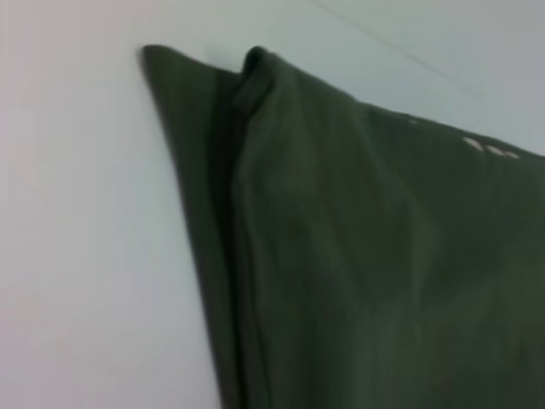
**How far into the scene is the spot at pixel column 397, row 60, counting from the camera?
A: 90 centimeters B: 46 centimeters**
B

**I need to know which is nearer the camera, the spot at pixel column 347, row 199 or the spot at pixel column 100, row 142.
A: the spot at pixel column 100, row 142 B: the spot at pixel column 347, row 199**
A

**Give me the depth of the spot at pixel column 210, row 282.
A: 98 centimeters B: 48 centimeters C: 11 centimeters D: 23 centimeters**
D

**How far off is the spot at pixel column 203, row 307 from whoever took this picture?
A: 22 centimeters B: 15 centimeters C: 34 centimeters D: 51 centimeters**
A

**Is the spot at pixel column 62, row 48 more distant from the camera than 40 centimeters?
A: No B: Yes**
A

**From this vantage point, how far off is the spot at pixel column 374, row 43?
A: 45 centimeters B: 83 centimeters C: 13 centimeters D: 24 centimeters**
A

